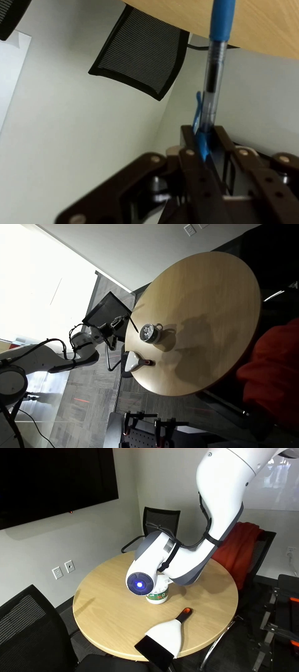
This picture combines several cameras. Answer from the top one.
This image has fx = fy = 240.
What distance separates the spot at x=132, y=99 from the camera (meters)? -> It's roughly 1.92 metres from the lens.
What distance separates the spot at x=103, y=189 from the camera (meters)? -> It's roughly 0.10 metres from the lens.
What distance separates the spot at x=170, y=100 from the camera (meters)? -> It's roughly 2.14 metres from the lens.
What distance separates the spot at x=96, y=141 from the camera (meters)? -> It's roughly 1.82 metres from the lens.
What distance separates the spot at x=149, y=125 from the camera (meters)? -> It's roughly 2.10 metres from the lens.
